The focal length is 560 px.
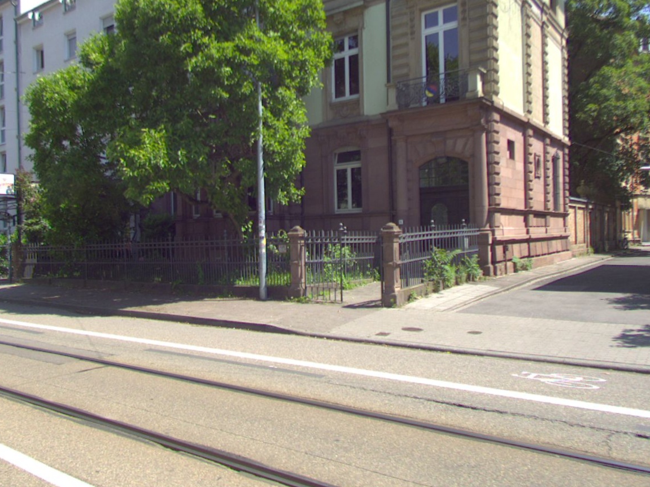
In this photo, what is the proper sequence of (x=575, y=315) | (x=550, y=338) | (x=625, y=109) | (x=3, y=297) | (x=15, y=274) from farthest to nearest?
(x=625, y=109) > (x=15, y=274) > (x=3, y=297) > (x=575, y=315) > (x=550, y=338)

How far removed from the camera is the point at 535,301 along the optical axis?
11237mm

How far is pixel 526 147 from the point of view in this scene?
19.6m

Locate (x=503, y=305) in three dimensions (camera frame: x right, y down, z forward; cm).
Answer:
(333, 113, 1109)

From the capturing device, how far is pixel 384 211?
61.1 ft

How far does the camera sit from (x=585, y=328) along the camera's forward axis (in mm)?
8937

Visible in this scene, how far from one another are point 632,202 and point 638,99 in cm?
898

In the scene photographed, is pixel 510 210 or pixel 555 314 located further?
pixel 510 210

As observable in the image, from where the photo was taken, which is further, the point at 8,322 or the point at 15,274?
the point at 15,274

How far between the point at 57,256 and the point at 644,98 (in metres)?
28.2

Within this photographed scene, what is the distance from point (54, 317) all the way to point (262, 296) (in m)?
4.66

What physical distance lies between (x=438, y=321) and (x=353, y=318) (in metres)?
1.53

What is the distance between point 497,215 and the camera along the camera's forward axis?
16.8m

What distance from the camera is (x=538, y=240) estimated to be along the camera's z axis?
20.5 m

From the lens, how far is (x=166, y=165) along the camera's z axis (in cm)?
1248

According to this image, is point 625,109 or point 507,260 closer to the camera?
point 507,260

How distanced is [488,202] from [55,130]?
1241cm

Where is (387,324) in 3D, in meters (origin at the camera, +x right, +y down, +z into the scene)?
(1.06, 1.36, 9.95)

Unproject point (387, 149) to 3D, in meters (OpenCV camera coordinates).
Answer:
(1.96, -2.94, 18.47)

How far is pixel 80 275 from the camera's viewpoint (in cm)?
1999

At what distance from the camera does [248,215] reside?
56.9 ft

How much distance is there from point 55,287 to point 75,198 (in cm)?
294

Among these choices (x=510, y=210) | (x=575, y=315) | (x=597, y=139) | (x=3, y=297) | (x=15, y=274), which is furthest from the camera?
(x=597, y=139)
